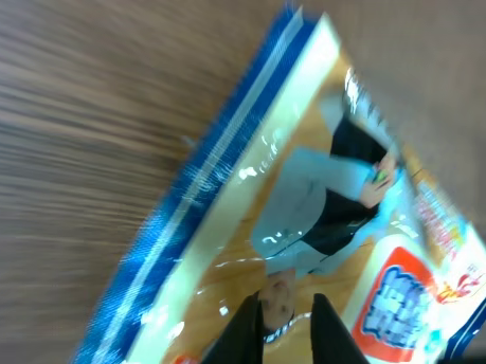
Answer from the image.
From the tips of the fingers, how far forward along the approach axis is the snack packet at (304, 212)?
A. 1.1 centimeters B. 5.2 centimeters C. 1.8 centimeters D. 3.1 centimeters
D
